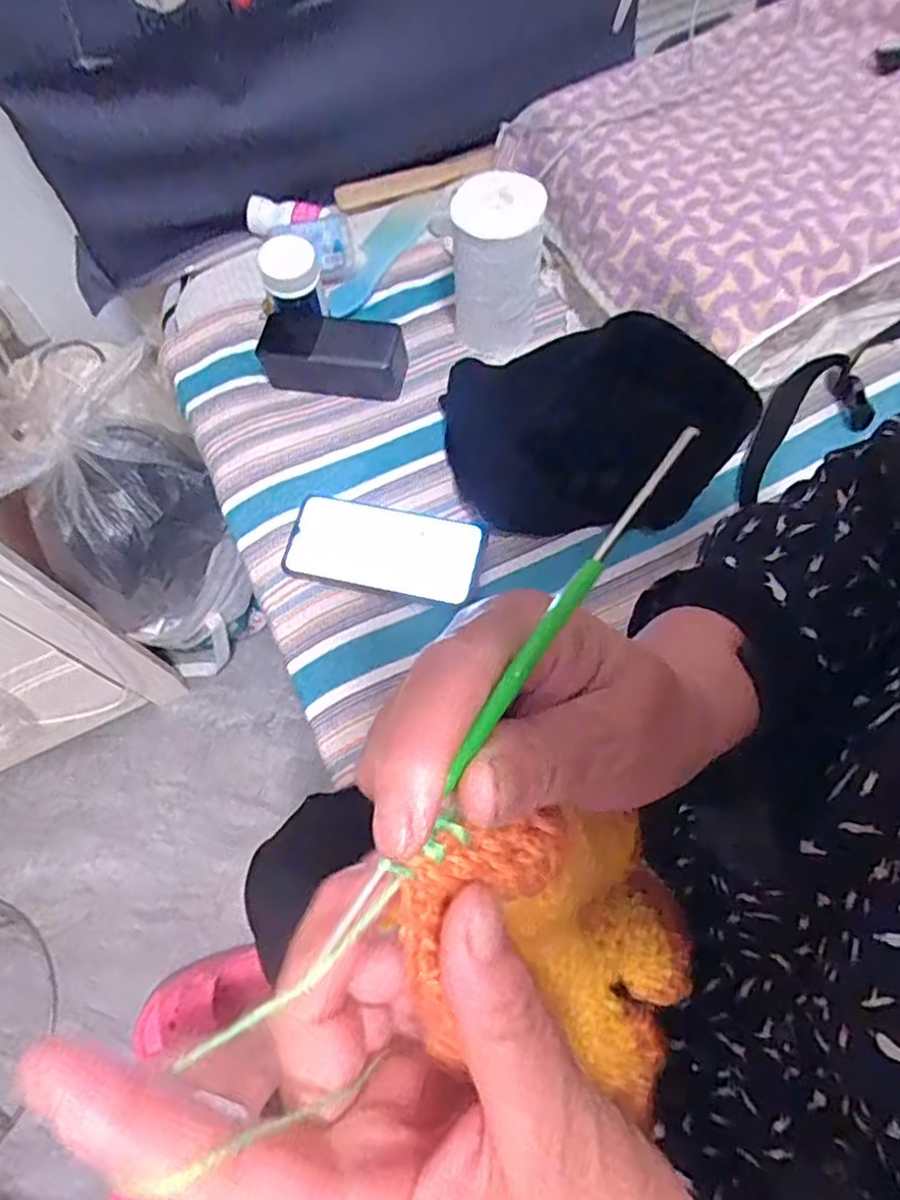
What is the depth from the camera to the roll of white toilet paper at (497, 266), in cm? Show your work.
Edges: (501, 170), (483, 360)
Real size across the view ≈ 17.5 cm
Size in the image = √((501 − 483)² + (360 − 170)²) = 191 px
Focal length ≈ 670 px
Distance from the camera = focal length × real size ÷ size in the image = 670 × 17.5 ÷ 191 = 61.4 cm
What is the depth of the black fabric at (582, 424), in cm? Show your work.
Edges: (442, 408), (763, 408)
Real size across the view ≈ 27.0 cm
Size in the image = 763 − 442 = 321 px
Distance from the camera = focal length × real size ÷ size in the image = 670 × 27.0 ÷ 321 = 56.4 cm
